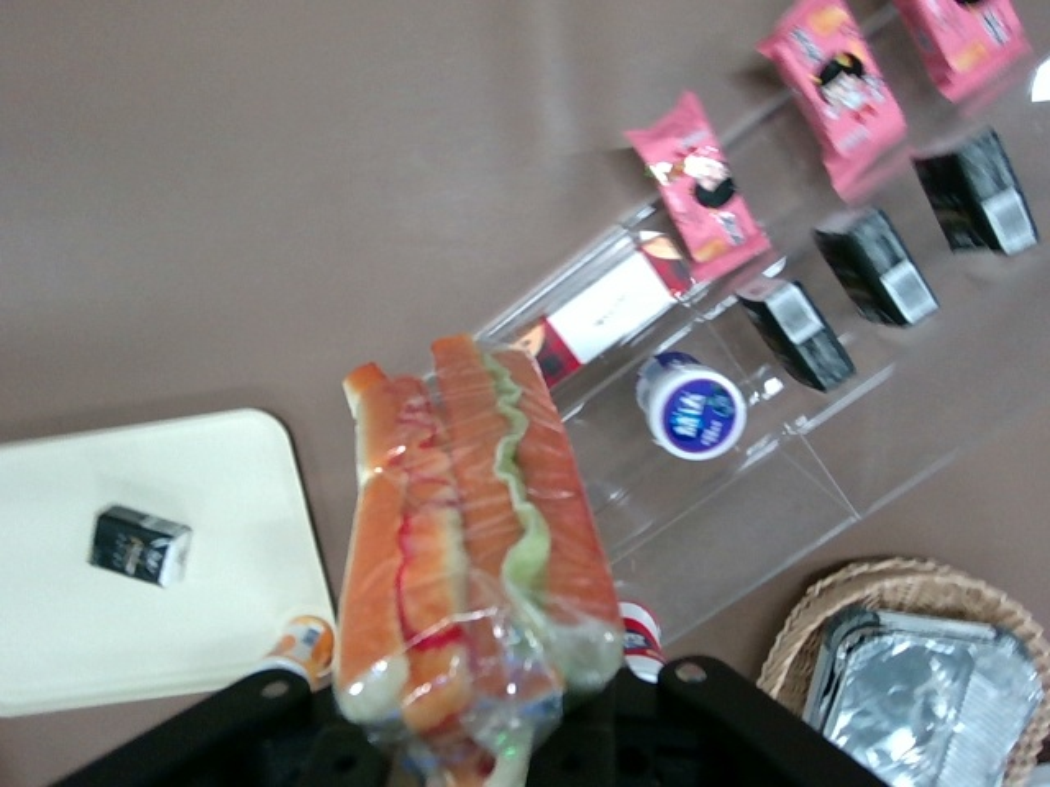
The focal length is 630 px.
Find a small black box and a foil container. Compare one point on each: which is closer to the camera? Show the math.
Small black box: pixel (796, 332), depth ≈ 38.5 cm
Foil container: pixel (927, 700), depth ≈ 53.9 cm
Comparison: 38.5 < 53.9
Closer: small black box
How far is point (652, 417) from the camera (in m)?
0.373
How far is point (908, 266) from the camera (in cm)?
37.6
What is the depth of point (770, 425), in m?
0.545
